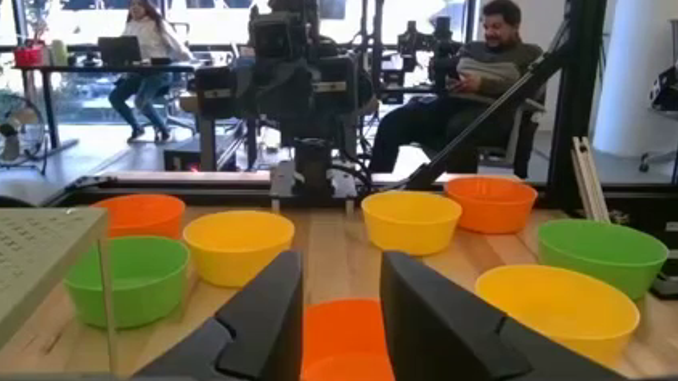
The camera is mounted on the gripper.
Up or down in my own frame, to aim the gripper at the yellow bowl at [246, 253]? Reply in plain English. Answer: In gripper coordinates, pointing straight at the yellow bowl at [246, 253] requires the gripper to move down.
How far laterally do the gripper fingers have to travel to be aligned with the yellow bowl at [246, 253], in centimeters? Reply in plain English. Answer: In the left-right direction, the yellow bowl at [246, 253] is displaced from the claw by 6 cm left.
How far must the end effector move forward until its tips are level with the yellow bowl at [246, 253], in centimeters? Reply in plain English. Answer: In the pointing direction, the distance still to close between the jaws and the yellow bowl at [246, 253] is 37 cm.
